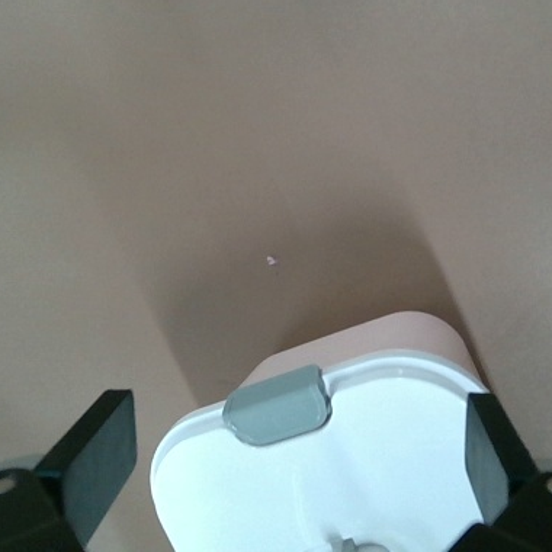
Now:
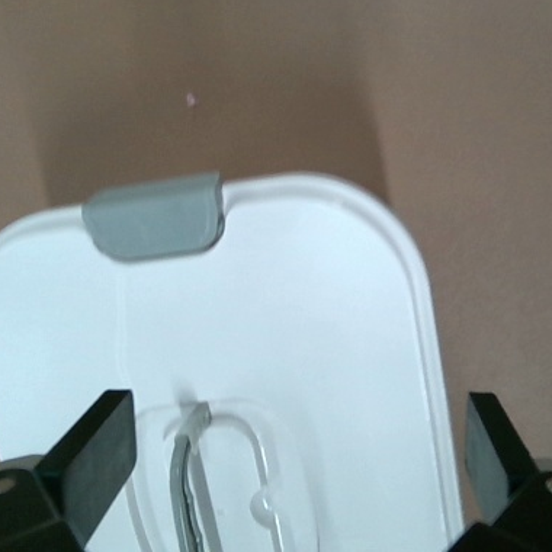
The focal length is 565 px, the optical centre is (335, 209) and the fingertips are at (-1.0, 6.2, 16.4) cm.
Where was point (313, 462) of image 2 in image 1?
out of view
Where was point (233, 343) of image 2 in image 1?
[360, 490]
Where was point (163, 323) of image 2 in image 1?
[304, 484]
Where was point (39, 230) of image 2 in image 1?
[193, 431]
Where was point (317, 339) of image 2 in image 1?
[423, 475]
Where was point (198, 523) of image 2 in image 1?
out of view
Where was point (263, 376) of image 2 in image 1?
[389, 511]
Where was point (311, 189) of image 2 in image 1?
[386, 363]
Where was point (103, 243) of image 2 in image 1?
[245, 437]
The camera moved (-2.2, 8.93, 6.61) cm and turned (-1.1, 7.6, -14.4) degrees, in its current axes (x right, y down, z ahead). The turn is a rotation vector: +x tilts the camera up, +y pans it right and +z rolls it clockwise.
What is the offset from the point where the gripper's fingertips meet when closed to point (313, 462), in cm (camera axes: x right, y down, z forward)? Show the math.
Same point in image 1: out of view, so can't triangulate
Estimated depth ~ 27.3 cm
Right of the camera = (x - centre x) * depth / focal length = (313 - 335) * 27.3 / 565 = -1.1 cm
Down from the camera = (y - centre y) * depth / focal length = (462 - 209) * 27.3 / 565 = 12.2 cm
Offset = (right, down, depth) - fingertips = (-1.1, 12.2, 27.3) - (-1.0, 6.2, 16.4) = (-0.1, 6.0, 10.9) cm
Between the fingers? no
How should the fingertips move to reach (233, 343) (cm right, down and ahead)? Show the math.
Same point in image 1: (360, 490)
Lens distortion: small
Corrected for the turn = (360, 490) rotated by (1.1, -7.6, 14.4) degrees = (216, 468)
Shift in y = 468 - 343 = 125 px
Pixels from centre = 468 - 209 = 259 px
Depth = (focal length * move down - pixels from centre * move ahead) / shift = (565 * 8.93 - 259 * 6.61) / 125 = (5045.45 - 1711.99) / 125 = 3333.46 / 125 = 26.7 cm
Right of the camera = (x - centre x) * depth / focal length = (233 - 335) * 26.7 / 565 = -4.8 cm
Down from the camera = (y - centre y) * depth / focal length = (343 - 209) * 26.7 / 565 = 6.3 cm
Offset = (right, down, depth) - fingertips = (-4.8, 6.3, 26.7) - (-1.0, 6.2, 16.4) = (-3.8, 0.1, 10.3) cm
Between the fingers? no
